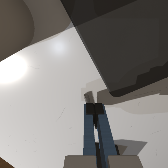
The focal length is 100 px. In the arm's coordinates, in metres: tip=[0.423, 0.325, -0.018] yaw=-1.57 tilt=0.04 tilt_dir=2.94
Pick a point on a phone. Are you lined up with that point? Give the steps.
Phone: at (127, 40)
Where the gripper would land: (92, 101)
Gap right in the image: about 0.028 m
Gap up in the image: about 0.076 m
Image right, in the arm's axes = (cos(yaw), sin(yaw)) = (cos(-1.57), sin(-1.57)) = (0.001, -1.000)
Image up, in the arm's axes = (-sin(yaw), cos(yaw)) = (1.000, 0.001)
Move = gap right * image right + gap up * image up = 0.028 * (0.001, -1.000) + 0.076 * (1.000, 0.001) = (0.076, -0.028) m
Goal = tip + move = (0.423, 0.325) + (0.076, -0.028) = (0.499, 0.297) m
Length of the move = sqrt(0.076^2 + (-0.028)^2) = 0.081 m
Lined up (within 0.02 m)? 0.081 >= 0.02, so no
